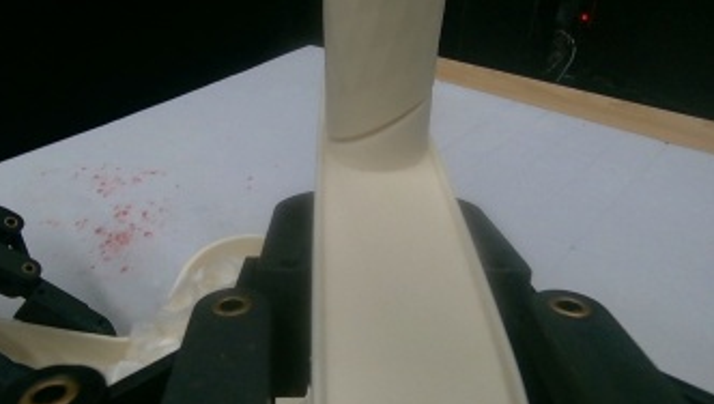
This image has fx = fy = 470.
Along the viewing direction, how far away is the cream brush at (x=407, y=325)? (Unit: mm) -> ~72 millimeters
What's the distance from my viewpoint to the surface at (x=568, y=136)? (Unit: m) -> ~0.364 meters
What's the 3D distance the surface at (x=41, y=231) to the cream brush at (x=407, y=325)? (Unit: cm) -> ~31.7 centimeters
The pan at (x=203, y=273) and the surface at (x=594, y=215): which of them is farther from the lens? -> The surface at (x=594, y=215)
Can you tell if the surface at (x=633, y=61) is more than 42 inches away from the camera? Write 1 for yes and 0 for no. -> 1
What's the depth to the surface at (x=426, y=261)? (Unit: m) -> ~0.082 meters
